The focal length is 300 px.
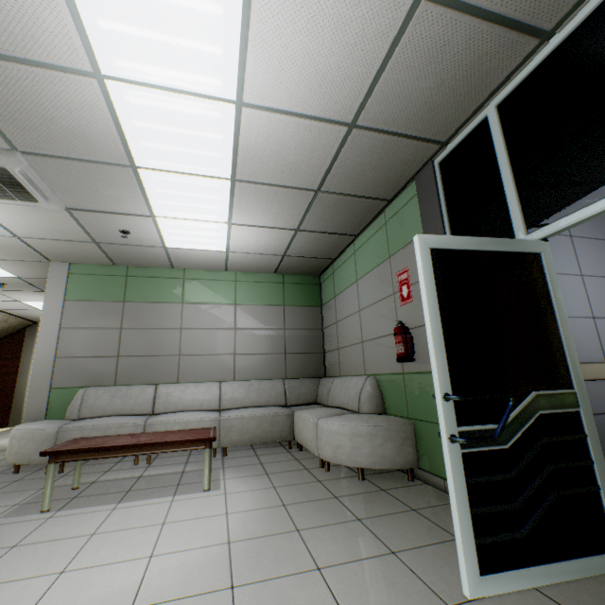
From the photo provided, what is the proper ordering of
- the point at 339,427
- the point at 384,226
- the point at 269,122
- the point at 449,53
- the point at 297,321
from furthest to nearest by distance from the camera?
the point at 297,321
the point at 384,226
the point at 339,427
the point at 269,122
the point at 449,53

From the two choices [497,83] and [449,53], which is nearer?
[449,53]

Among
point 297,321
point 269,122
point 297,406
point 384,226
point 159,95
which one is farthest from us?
point 297,321

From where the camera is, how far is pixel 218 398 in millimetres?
5340

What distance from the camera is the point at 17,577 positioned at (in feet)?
6.02

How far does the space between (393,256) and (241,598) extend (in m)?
3.50

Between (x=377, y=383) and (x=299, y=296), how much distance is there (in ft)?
9.59

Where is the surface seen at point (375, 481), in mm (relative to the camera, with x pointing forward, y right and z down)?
(3238, 784, 1918)

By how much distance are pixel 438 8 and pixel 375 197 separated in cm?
202

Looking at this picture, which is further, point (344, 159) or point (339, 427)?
point (339, 427)

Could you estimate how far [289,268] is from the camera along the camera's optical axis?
6203mm

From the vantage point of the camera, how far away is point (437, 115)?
2.66m

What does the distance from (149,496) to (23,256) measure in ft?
15.4

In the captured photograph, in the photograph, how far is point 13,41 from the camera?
196cm

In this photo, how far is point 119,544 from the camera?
216cm

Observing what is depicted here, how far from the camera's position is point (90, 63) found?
6.95 feet

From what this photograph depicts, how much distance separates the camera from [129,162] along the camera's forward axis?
3078mm

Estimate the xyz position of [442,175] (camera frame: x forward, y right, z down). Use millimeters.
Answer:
(3125, 1450, -1313)

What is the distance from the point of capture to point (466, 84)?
2.38 m

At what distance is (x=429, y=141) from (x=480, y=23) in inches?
40.6

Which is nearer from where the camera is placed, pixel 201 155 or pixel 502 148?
pixel 502 148

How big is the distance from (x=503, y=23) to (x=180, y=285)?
559 cm

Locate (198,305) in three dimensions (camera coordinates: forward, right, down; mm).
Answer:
(5895, -2017, 64)
